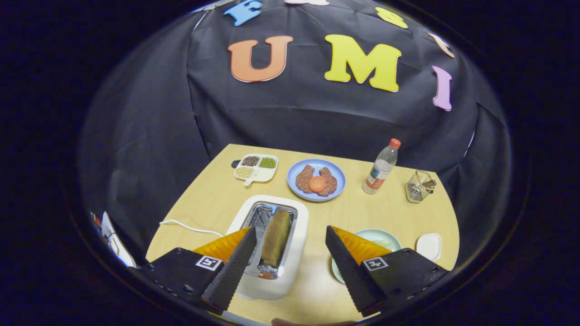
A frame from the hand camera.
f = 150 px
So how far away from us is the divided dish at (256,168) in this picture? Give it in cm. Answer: I'd say 52.5 cm.
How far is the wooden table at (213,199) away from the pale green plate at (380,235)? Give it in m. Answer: Looks like 0.527 m.
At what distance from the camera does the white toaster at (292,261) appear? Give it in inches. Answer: Close to 6.1 in.
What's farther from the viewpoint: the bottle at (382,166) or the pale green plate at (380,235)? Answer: That's the bottle.
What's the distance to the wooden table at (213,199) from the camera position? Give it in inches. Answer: Close to 16.5 in.
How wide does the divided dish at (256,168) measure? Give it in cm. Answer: It measures about 15.7 cm.
